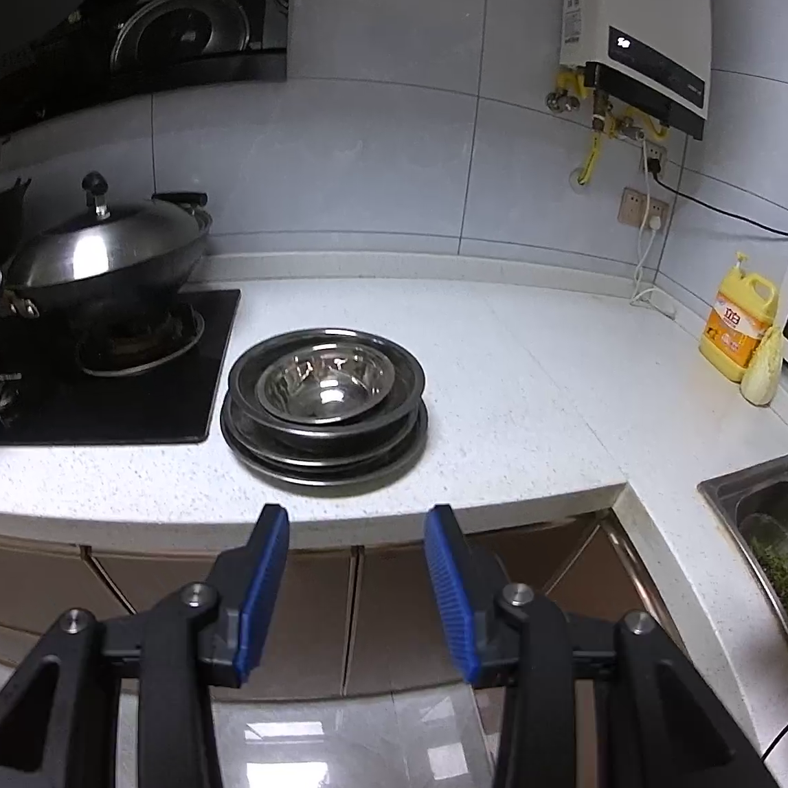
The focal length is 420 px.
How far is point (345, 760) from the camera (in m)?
0.723
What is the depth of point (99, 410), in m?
0.427
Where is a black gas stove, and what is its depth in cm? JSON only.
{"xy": [132, 383], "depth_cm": 47.4}
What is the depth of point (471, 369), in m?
0.549
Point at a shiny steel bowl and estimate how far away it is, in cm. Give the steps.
Position in the image: (328, 383)
Opposite edges: (257, 382), (393, 382)
Size in the image = 393 − 257 = 136 px
Physical size ≈ 12.9 cm
Distance from the camera = focal length × physical size ÷ size in the image = 420 × 12.9 ÷ 136 = 39.8 cm
